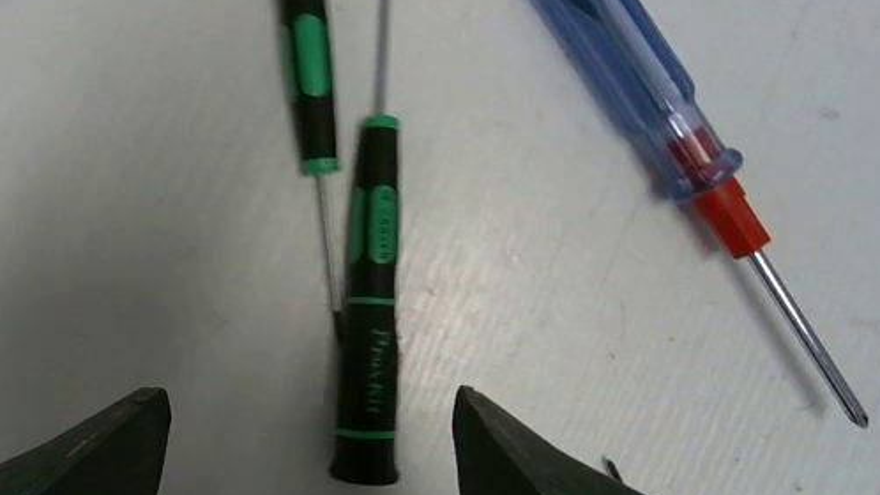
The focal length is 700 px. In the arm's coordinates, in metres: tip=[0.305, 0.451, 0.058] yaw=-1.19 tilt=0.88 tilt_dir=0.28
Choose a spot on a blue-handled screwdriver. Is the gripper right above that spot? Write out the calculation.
Blue-handled screwdriver: at (629, 45)
Going straight down, the gripper lands at: (296, 387)
Error right in the picture ≈ 0.087 m
Error up in the picture ≈ 0.093 m
Picture right, in the arm's axes = (cos(yaw), sin(yaw)) = (cos(-1.19), sin(-1.19)) = (0.372, -0.928)
Picture up, in the arm's axes = (-sin(yaw), cos(yaw)) = (0.928, 0.372)
Move = error right × picture right + error up × picture up = 0.087 × (0.372, -0.928) + 0.093 × (0.928, 0.372) = (0.119, -0.046) m
New position = tip + move = (0.305, 0.451) + (0.119, -0.046) = (0.424, 0.405) m
Length of the move = √(0.119² + (-0.046)²) = 0.128 m
Lined up (within 0.02 m)? 0.128 ≥ 0.02, so no
